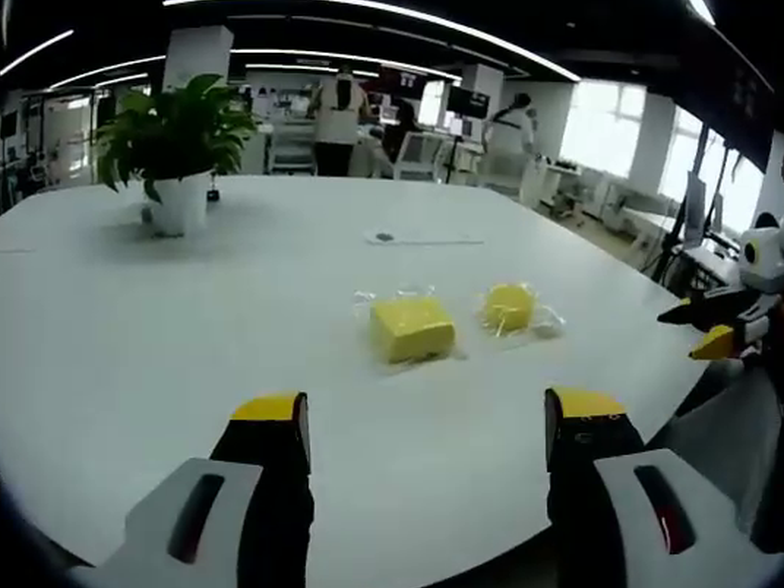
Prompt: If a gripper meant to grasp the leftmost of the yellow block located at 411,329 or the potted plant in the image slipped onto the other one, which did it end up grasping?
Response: the yellow block

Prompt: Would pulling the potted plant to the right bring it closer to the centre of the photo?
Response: yes

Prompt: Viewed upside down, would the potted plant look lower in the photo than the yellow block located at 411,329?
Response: yes

